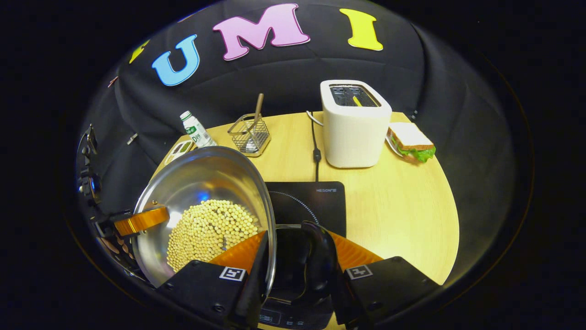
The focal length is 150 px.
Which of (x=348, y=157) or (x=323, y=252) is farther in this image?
(x=348, y=157)

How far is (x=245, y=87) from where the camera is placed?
55.6cm

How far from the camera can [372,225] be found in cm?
22.5

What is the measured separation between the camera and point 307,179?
32.6 centimetres

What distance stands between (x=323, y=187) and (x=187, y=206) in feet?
0.83

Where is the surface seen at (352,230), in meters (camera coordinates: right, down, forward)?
(0.109, 0.127, 0.230)

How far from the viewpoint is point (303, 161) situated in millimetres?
368

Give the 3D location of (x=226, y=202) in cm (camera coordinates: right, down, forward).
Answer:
(-10.2, 5.9, 20.3)

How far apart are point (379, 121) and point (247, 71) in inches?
23.50

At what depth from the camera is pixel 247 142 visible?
0.40 metres

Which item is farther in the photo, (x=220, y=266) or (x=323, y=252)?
(x=323, y=252)

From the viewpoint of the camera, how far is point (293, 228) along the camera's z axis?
170mm

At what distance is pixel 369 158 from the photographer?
0.28 metres

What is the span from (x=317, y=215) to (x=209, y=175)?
0.605 feet

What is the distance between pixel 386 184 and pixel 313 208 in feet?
0.59

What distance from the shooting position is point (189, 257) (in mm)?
145

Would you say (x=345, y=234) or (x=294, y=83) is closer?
(x=345, y=234)
